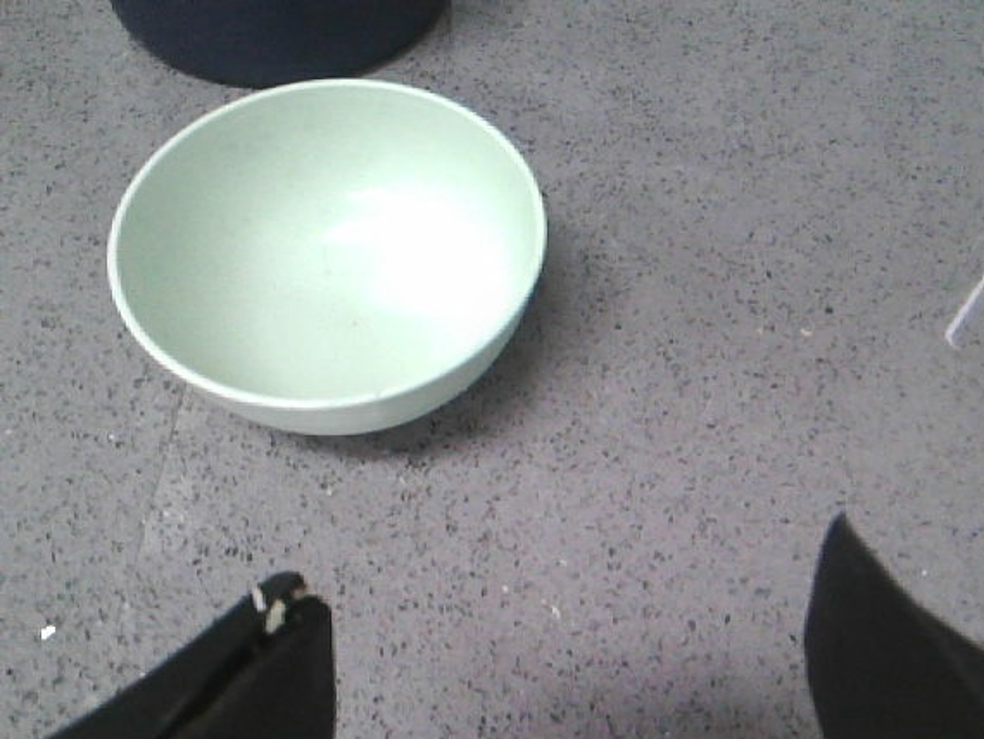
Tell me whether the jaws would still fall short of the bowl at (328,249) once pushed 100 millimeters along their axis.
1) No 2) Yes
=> 2)
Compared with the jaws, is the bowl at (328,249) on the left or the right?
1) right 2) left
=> 2)
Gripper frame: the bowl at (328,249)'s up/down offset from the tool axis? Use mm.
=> Up by 8 millimeters.
